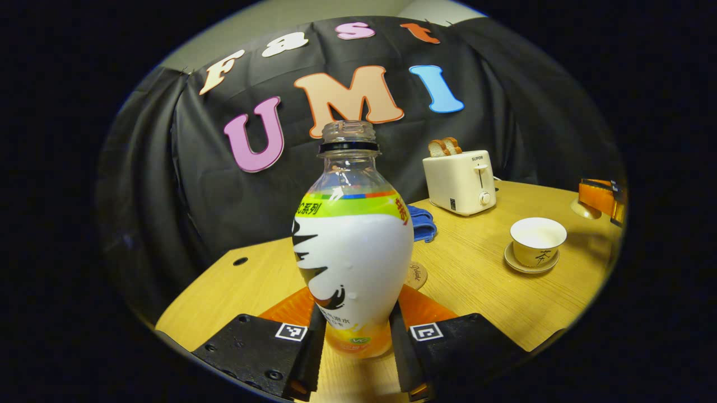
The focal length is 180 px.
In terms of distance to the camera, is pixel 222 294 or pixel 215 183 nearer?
pixel 222 294

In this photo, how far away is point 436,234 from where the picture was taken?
0.345m

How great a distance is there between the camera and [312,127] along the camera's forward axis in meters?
0.576

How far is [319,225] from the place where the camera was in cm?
7.1

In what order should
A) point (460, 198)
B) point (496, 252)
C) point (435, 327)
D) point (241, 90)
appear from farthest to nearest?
point (241, 90) > point (460, 198) > point (496, 252) > point (435, 327)

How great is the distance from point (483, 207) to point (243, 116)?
2.967ft

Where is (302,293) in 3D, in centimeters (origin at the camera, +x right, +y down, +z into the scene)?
(-3.9, 7.0, 10.8)

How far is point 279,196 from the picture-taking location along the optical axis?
0.639m

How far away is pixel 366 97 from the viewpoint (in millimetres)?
555

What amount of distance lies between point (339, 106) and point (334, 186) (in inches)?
24.72

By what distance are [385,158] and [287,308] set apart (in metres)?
0.639

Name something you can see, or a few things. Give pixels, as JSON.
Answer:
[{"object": "clear plastic water bottle", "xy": [352, 245]}, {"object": "white teacup", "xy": [537, 240]}]

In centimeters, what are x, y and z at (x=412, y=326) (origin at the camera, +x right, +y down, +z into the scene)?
(2.8, 7.2, 7.0)

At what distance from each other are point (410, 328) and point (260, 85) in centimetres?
89.7

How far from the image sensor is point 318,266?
0.072 metres

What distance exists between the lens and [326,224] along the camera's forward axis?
0.229ft

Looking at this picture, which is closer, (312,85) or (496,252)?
(496,252)

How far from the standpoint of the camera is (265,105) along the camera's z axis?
0.535m
